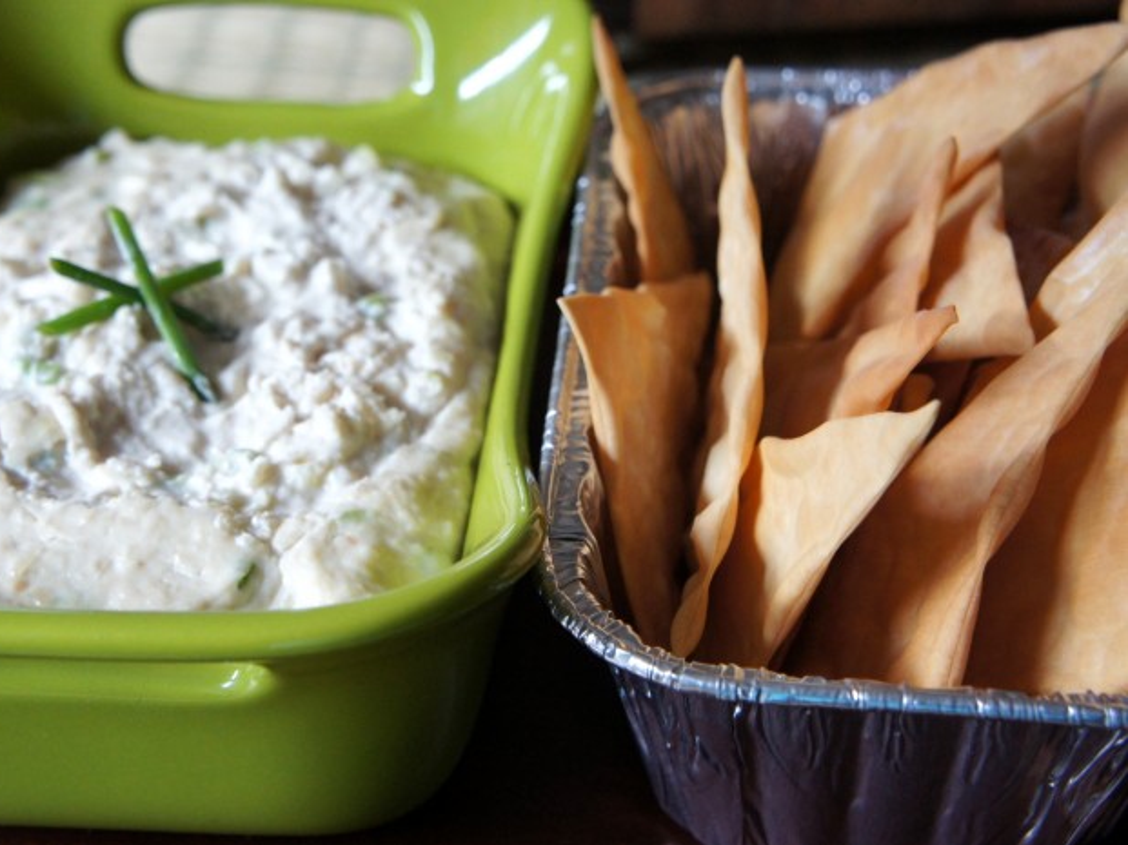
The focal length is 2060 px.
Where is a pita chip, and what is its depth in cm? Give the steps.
Location: (731, 364)
Endpoints: (687, 653), (742, 64)
Span in the image = √((742 − 687)² + (653 − 64)²) = 592 px
Real span ≈ 10.4 cm
Distance from the camera = focal length × real span ÷ span in the image = 2060 × 10.4 ÷ 592 = 36.2 cm
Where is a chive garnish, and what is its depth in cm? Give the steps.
Location: (135, 298)
Endpoints: (39, 324), (235, 331)
Span in the image = √((235 − 39)² + (331 − 324)²) = 196 px
Real span ≈ 3.5 cm
Distance from the camera = focal length × real span ÷ span in the image = 2060 × 3.5 ÷ 196 = 36.8 cm
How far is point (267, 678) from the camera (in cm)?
30.8
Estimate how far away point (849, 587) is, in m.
0.340
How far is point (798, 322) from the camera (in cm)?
39.0
